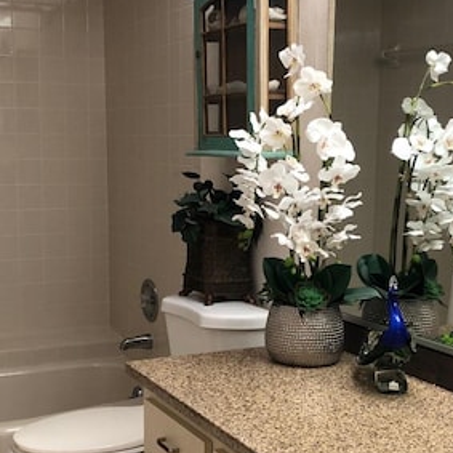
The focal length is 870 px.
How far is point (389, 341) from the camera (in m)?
1.77
